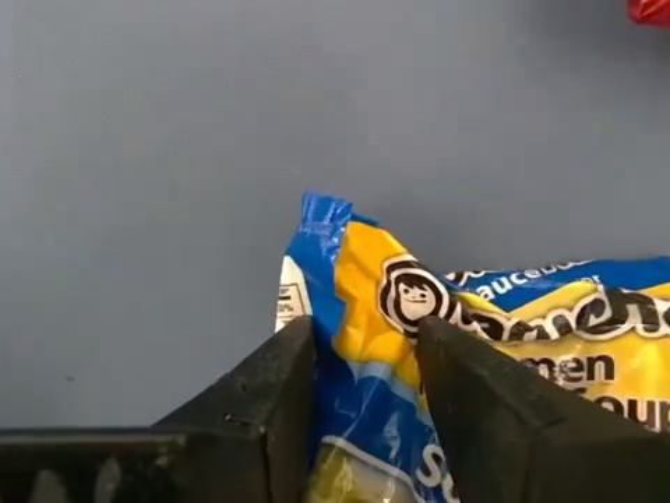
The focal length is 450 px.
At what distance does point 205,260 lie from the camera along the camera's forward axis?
116 mm

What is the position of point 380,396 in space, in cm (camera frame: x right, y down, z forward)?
(0.9, 3.0, 9.4)

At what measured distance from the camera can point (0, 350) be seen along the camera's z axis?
11.8 cm

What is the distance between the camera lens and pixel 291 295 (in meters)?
0.096

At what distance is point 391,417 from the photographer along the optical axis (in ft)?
0.308

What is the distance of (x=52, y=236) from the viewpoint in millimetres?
111

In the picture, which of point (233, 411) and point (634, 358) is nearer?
point (233, 411)

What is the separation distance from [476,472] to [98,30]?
4.68 inches

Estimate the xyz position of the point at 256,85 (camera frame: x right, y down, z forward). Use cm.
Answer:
(-1.9, -3.9, 10.6)

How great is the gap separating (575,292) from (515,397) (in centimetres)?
4.6

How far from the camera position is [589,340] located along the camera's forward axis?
0.325 ft

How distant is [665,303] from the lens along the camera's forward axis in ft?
0.331

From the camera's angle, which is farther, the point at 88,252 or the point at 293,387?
the point at 88,252

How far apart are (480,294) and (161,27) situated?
95 mm

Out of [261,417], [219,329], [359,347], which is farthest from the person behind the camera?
[219,329]

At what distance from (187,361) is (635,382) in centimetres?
10.8

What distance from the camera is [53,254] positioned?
0.113m

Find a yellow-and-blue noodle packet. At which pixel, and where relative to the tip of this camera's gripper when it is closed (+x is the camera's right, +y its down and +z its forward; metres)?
(645, 369), offset (0.059, 0.006, -0.011)
